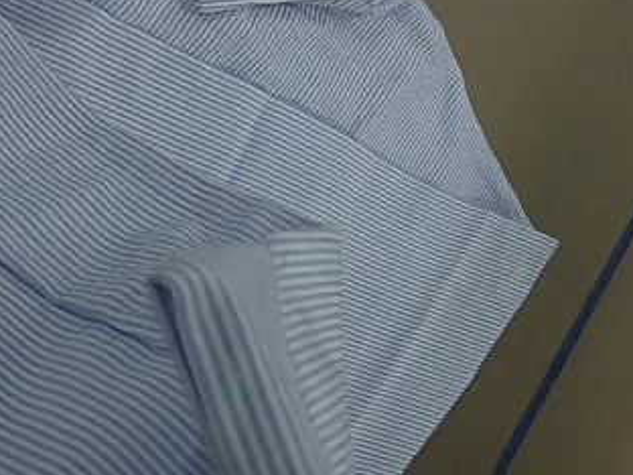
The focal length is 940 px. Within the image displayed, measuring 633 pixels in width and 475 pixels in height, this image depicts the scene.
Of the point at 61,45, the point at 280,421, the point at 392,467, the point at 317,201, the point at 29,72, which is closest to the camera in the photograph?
the point at 280,421

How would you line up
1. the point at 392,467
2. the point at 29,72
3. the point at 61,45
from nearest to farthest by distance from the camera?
the point at 29,72 → the point at 61,45 → the point at 392,467

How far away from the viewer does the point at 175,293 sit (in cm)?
17.2

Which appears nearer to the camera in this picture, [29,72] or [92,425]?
[92,425]

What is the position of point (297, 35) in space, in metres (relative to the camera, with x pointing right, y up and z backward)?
(-0.008, 0.088, -0.408)

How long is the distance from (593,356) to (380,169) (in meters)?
0.21

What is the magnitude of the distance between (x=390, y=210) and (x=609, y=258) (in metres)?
0.18

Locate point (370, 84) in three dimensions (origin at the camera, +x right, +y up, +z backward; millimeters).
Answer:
(25, 72, -439)

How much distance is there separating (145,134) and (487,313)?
21.3cm

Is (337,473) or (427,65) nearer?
(337,473)

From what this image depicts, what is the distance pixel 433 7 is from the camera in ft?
1.49

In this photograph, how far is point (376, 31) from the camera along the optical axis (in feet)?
1.42

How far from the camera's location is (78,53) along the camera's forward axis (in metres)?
0.35

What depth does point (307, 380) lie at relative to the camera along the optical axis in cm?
17.7

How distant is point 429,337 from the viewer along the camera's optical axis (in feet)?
1.57

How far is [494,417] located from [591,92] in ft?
0.62

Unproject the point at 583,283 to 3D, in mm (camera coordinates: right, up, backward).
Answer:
(154, -26, -554)

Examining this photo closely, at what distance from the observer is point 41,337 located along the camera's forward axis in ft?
0.83

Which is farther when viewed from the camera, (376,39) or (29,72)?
(376,39)

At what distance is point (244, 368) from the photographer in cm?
17.1

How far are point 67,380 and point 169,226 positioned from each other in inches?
2.65

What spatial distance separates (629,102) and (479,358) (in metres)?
0.18

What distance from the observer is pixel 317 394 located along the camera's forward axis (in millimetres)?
178
